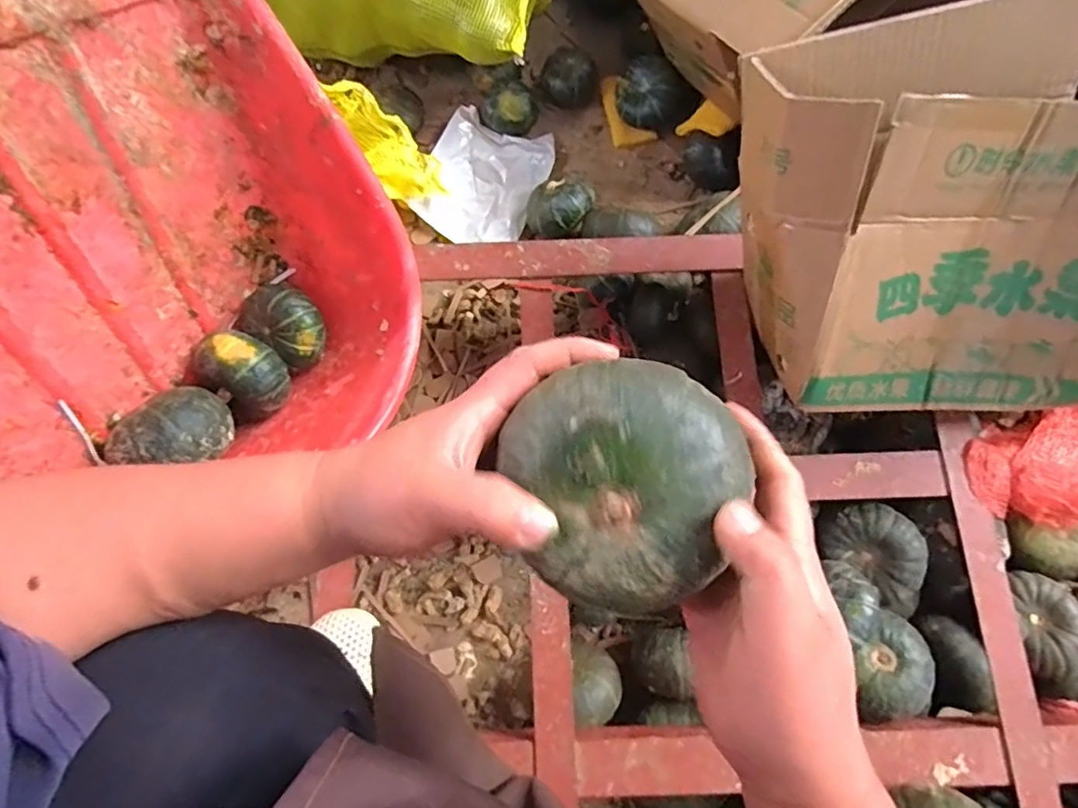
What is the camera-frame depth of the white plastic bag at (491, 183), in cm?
91.6
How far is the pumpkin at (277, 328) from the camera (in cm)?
68.7
